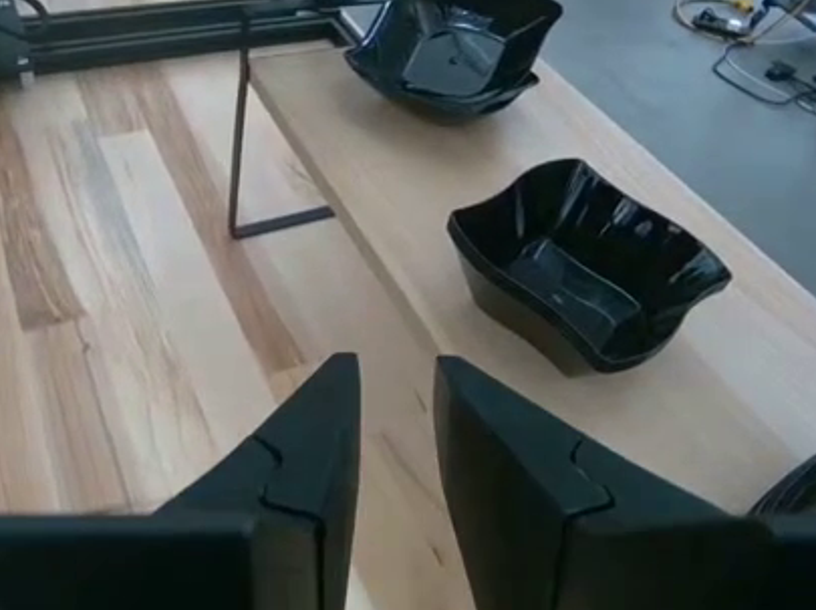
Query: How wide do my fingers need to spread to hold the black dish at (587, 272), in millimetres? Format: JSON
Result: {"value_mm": 89}
